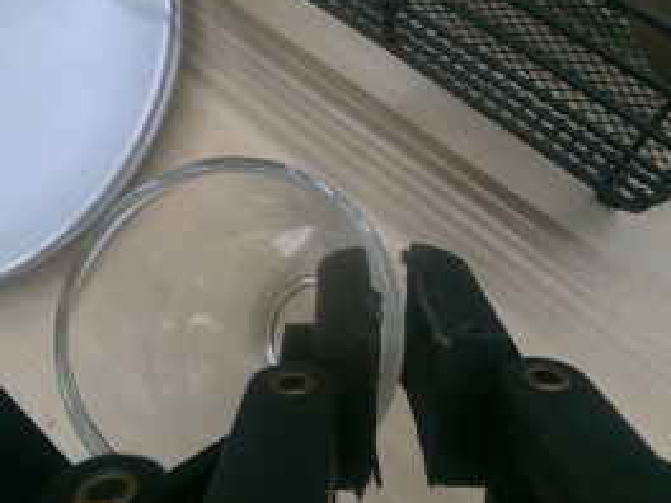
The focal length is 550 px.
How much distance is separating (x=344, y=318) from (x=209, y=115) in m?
0.165

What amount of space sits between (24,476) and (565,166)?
0.832 feet

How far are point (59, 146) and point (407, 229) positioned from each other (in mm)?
143

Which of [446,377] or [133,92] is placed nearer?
[446,377]

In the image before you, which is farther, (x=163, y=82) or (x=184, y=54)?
(x=184, y=54)

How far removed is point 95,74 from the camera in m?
0.225

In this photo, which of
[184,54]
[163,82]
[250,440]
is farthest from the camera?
[184,54]

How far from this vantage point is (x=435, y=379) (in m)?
0.078

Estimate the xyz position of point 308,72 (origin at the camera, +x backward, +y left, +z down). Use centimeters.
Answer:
(-22.1, 1.1, -7.2)

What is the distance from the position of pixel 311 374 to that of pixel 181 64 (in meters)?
0.193

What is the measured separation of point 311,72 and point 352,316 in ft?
0.525

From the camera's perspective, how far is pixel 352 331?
80 millimetres

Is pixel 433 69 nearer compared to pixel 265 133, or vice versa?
pixel 433 69

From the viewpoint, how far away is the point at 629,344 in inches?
7.32

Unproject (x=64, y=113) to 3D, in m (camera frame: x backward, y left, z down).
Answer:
(-0.225, 0.111, -0.057)

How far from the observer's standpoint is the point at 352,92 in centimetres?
21.6

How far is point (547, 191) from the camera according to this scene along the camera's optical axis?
0.650ft

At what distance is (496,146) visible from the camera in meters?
0.204

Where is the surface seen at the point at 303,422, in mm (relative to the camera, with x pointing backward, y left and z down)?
(-64, 4, 20)

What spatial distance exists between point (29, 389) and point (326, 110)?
16.2 cm

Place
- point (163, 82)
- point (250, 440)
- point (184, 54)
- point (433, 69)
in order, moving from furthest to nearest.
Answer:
point (184, 54) → point (163, 82) → point (433, 69) → point (250, 440)

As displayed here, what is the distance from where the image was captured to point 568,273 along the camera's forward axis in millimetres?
193

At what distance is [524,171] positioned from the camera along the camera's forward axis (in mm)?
200
